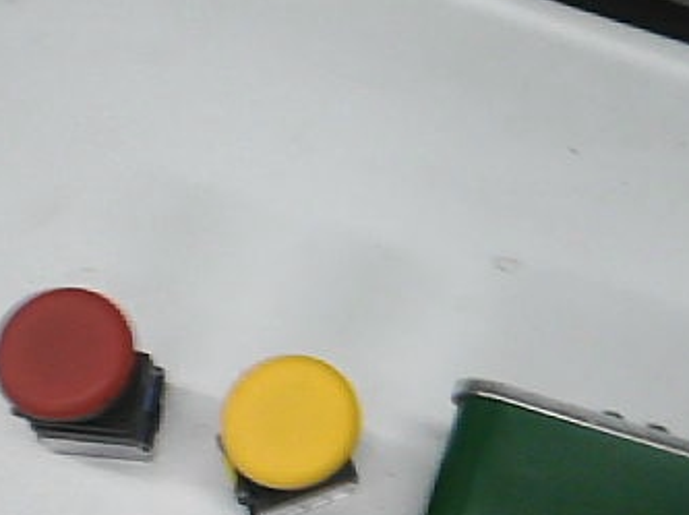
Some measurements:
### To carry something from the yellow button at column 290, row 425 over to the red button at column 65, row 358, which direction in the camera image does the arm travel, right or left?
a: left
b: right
a: left

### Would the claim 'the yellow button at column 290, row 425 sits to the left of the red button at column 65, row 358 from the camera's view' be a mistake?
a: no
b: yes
b: yes

